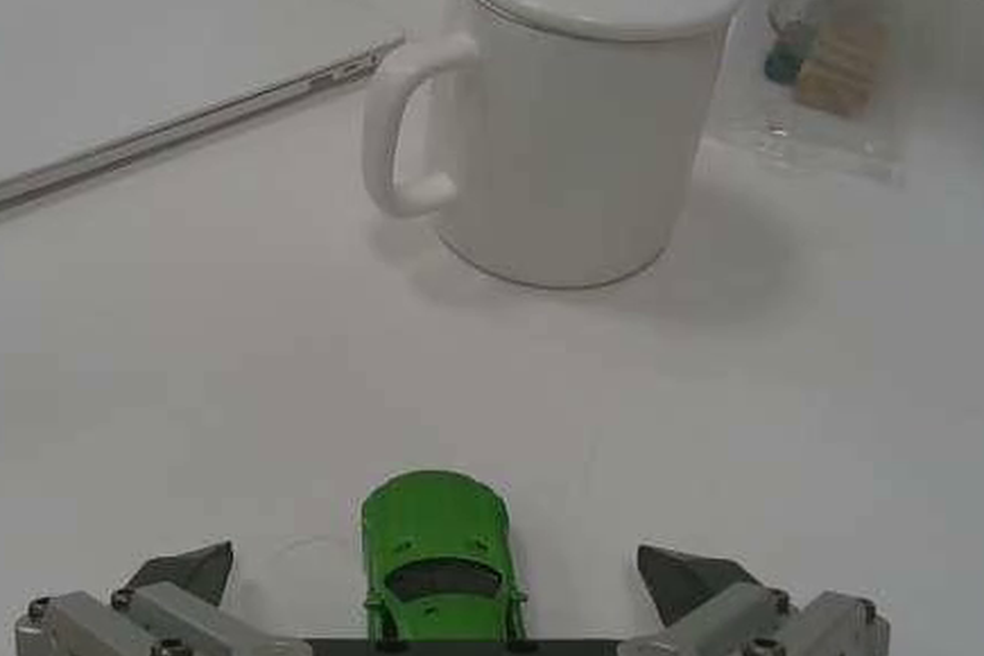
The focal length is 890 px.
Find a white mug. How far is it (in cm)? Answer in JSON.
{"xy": [566, 125], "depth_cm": 25.4}
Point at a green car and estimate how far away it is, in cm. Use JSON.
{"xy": [435, 528], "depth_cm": 21.7}
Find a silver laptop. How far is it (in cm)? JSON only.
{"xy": [32, 14], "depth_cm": 38.4}
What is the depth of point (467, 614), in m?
0.196
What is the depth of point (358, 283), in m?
0.298
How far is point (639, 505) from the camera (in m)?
0.245
